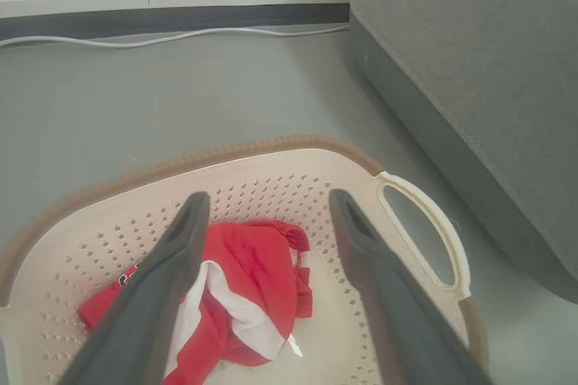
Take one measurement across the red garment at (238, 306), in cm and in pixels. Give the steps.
Actual size ≈ 13.1 cm
Edges: (238, 224), (238, 363)
Apparent size = 363 - 224 = 139 px
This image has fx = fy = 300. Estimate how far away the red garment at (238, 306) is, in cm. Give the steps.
Distance from the camera = focal length · actual size / apparent size = 300 · 13.1 / 139 = 28.3 cm
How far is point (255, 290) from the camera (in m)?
0.28
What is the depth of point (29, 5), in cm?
41.1
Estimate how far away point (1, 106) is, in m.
0.40
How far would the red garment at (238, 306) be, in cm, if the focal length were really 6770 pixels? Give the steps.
Distance from the camera = focal length · actual size / apparent size = 6770 · 13.1 / 139 = 638.0 cm
